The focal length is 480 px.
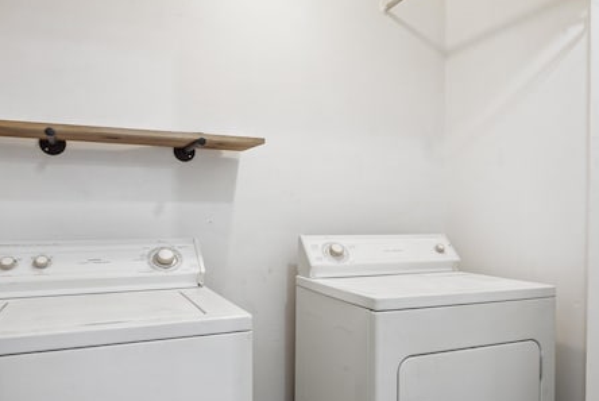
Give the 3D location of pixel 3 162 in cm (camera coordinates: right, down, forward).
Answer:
(-101, -13, 168)

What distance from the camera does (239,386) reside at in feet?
3.81

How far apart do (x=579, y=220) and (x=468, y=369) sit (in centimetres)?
73

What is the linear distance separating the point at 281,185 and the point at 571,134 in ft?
3.79

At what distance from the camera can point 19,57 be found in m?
1.70

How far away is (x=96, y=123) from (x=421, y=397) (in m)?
1.46

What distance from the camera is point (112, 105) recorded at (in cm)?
181

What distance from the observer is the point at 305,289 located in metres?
1.84

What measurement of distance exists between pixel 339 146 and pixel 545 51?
919 mm

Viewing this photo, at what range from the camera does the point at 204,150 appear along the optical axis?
6.34 feet

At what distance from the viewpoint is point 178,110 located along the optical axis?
189 centimetres

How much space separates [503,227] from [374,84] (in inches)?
34.7

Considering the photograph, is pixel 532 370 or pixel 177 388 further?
pixel 532 370

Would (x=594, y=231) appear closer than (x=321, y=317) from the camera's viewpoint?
Yes

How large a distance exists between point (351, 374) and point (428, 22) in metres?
1.76

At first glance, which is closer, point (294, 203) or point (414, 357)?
point (414, 357)

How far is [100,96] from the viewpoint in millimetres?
1792

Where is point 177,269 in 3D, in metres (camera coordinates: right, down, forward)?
(-0.43, 0.24, 1.70)

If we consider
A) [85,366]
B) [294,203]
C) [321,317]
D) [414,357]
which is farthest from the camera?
[294,203]

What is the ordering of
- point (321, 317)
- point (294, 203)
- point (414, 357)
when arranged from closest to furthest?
point (414, 357)
point (321, 317)
point (294, 203)

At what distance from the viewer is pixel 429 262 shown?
6.55 feet

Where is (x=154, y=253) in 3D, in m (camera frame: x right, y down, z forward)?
(-0.51, 0.19, 1.70)

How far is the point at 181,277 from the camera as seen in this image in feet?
5.55
